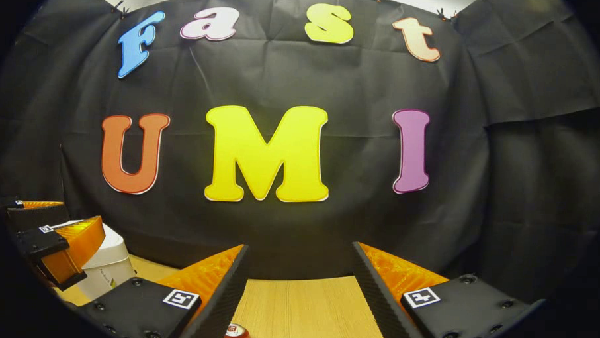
How far does the camera sit from point (460,61)?
Answer: Approx. 0.655 m.
How far is point (179,95) away from point (392,220)?
Answer: Approx. 0.819 m.
How far into the scene is point (392,220), counting from the camera?
Answer: Approx. 0.635 m.
So how far away from us is point (323,35) in this picture?
Answer: Approx. 0.612 m.
Estimate how far from the lens point (364,34) is.
Answer: Approx. 0.634 m.
Please tell me the depth of point (195,140) as seen from the camera.
Answer: Approx. 0.554 m.
